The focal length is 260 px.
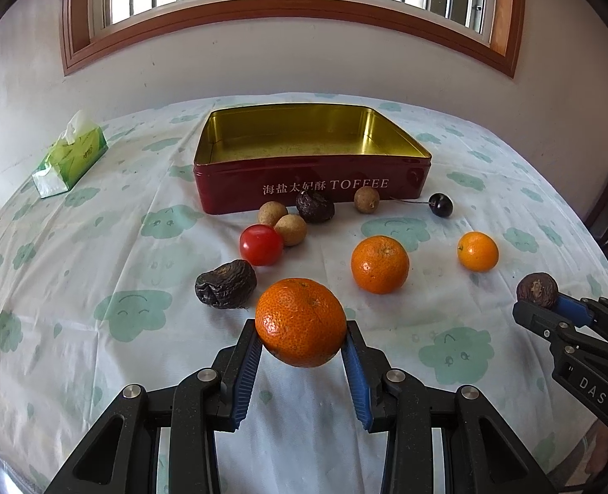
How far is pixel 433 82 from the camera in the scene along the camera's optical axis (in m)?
0.61

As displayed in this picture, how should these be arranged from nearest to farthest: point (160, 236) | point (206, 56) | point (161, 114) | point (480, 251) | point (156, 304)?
point (156, 304) → point (480, 251) → point (160, 236) → point (161, 114) → point (206, 56)

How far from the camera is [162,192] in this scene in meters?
0.25

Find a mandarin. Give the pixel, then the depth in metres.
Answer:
[301,322], 0.096 metres

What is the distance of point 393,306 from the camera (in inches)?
6.63

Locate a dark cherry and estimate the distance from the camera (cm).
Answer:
(441, 205), 23.2 cm

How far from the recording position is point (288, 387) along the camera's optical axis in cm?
12.8

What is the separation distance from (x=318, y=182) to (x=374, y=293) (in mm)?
112

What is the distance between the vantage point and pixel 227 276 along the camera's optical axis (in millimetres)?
145

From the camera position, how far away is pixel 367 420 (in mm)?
63

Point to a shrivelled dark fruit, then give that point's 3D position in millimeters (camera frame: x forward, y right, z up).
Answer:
(226, 284), at (142, -45, -21)

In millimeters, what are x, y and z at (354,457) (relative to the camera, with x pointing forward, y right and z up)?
(100, 27, -110)

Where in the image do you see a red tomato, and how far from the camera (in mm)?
[260, 245], 173 mm

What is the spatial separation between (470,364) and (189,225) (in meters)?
0.25

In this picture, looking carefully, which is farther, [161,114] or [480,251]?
[161,114]

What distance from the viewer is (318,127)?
357 mm

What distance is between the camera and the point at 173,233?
207mm

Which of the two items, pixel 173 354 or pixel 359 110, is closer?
pixel 173 354

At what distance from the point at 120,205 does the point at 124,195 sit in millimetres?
20

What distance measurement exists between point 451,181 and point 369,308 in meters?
0.25

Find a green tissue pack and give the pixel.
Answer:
(72, 155)

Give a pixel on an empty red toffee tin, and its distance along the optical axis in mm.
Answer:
(313,183), 224 mm

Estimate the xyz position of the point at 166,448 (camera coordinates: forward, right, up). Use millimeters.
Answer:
(90, -74, -107)
